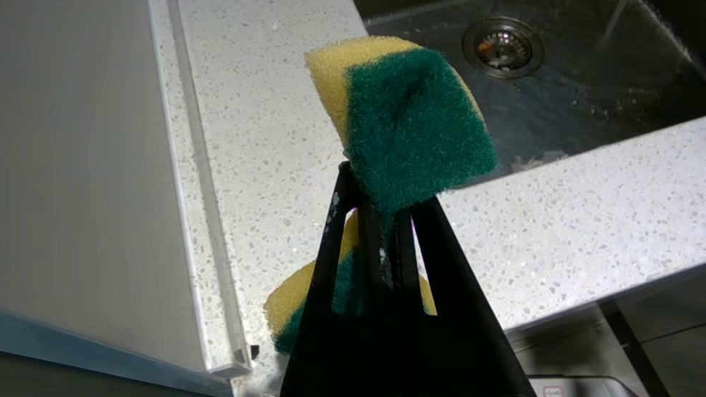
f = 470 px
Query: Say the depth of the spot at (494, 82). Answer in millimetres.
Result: around 672 mm
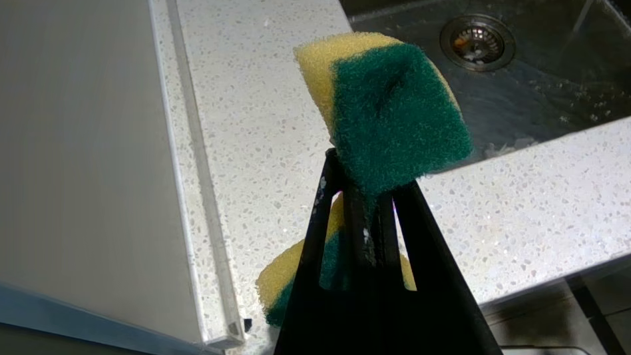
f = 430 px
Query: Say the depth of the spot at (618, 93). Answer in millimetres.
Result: around 638 mm
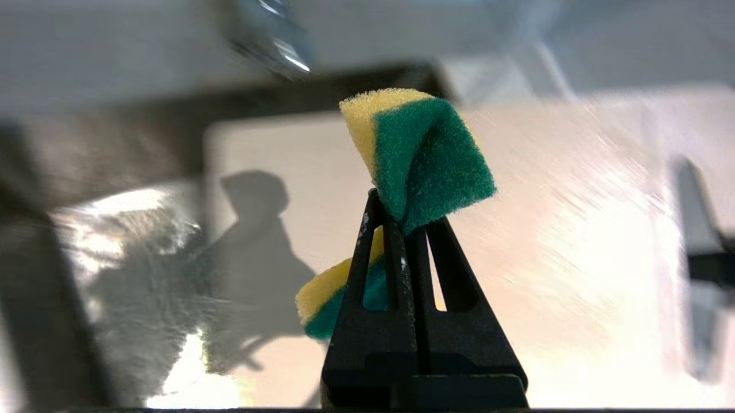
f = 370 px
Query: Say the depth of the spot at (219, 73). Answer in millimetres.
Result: around 401 mm
